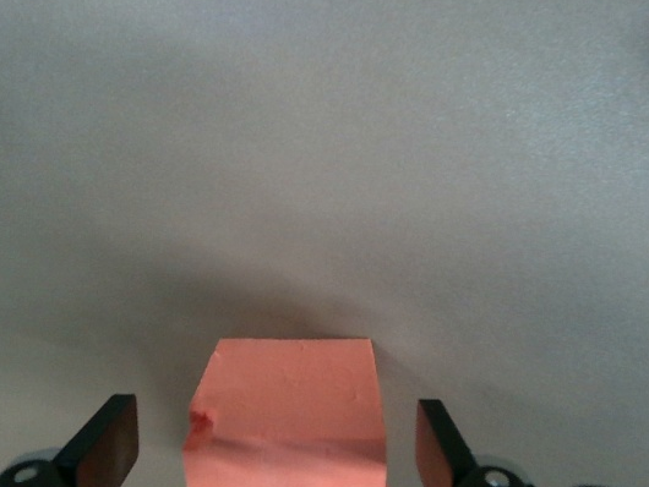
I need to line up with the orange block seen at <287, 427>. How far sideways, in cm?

For the orange block seen at <287, 427>: 0.4 centimetres right.

